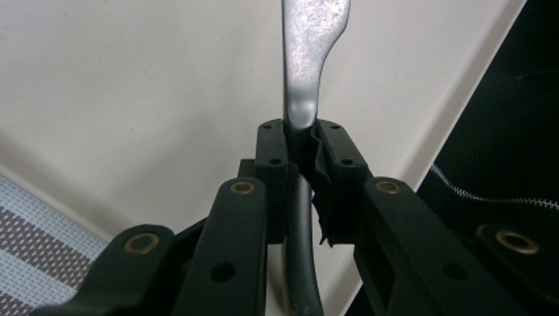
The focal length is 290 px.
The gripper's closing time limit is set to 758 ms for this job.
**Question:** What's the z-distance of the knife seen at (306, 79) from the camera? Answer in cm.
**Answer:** 10 cm

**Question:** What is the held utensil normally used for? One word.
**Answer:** Cutting

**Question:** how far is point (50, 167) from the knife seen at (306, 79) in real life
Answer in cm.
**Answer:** 10 cm

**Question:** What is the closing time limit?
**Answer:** The closing time limit is 758 ms.

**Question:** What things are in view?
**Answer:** Gripper, knife, pale tray, patterned surface, dark fabric with zip

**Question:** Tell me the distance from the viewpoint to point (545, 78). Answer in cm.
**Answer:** 26 cm

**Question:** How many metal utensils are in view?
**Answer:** Just one

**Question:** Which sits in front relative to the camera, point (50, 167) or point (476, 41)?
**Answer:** Point (50, 167)

